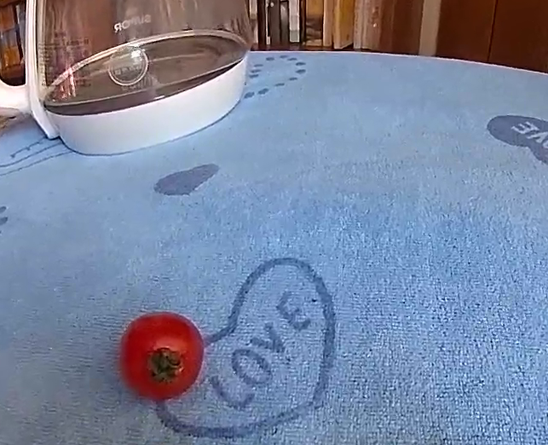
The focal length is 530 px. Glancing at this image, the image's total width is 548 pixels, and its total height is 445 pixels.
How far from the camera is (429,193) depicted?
0.828 ft

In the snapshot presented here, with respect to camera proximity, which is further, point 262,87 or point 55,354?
point 262,87

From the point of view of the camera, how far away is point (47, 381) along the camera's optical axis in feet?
0.581

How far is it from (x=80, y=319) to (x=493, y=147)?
24.2cm

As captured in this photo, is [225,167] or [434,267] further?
[225,167]

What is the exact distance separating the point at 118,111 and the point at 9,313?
148 millimetres

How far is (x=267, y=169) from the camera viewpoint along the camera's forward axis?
283 millimetres

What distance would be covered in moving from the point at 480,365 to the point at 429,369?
1.8 centimetres

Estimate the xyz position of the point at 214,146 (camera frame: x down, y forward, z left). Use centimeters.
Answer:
(-4.6, 31.5, 3.7)

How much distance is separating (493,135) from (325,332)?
0.196 meters

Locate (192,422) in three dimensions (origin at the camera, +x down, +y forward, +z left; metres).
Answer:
(0.061, 0.157, 0.028)

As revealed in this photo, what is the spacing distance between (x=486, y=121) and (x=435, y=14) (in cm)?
100.2

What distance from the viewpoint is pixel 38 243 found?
24.9cm

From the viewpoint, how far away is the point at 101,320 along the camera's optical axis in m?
0.200

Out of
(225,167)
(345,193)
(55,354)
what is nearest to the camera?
(55,354)

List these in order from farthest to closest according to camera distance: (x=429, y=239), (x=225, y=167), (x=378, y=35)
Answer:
(x=378, y=35)
(x=225, y=167)
(x=429, y=239)

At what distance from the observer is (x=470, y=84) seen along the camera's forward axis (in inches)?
15.22

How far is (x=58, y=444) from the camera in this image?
15.5 cm

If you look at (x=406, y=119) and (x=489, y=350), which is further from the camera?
(x=406, y=119)

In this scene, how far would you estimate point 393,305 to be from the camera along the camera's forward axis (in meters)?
0.190

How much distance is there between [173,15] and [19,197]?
0.461ft

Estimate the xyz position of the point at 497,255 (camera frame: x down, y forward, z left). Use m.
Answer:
(0.012, 0.209, -0.094)

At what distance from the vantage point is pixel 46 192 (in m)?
0.293
